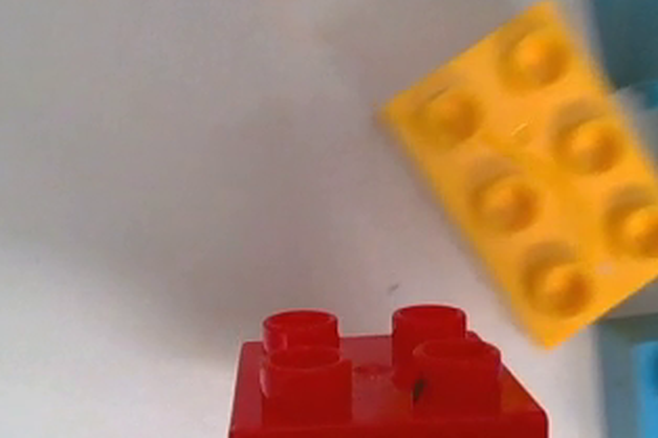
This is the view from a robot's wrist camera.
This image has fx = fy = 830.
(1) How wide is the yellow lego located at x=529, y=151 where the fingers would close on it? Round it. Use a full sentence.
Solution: From the image, the width of the yellow lego located at x=529, y=151 is estimated at 3 centimetres.
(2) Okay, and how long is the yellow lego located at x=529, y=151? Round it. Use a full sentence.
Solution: From one end to the other, the yellow lego located at x=529, y=151 is roughly 5 centimetres.
